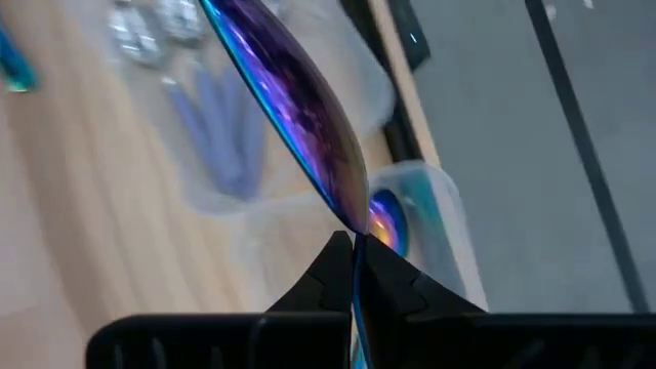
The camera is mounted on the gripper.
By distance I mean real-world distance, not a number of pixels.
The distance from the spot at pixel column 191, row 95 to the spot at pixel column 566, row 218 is 1.47 m.
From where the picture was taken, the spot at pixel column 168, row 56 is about 0.26 m away.
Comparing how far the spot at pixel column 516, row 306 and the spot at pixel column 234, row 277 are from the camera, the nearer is the spot at pixel column 234, row 277.
